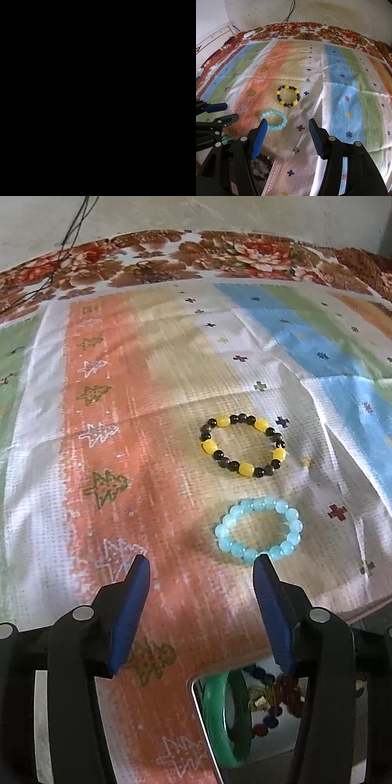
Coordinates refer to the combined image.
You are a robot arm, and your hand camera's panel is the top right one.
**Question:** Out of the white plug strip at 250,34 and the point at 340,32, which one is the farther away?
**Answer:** The white plug strip at 250,34.

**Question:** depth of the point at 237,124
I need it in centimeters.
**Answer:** ~23.0 cm.

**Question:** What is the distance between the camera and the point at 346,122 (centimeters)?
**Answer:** ~22.4 cm.

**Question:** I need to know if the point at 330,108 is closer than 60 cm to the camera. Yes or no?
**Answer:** Yes.

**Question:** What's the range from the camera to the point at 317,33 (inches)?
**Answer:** ~24.5 in.

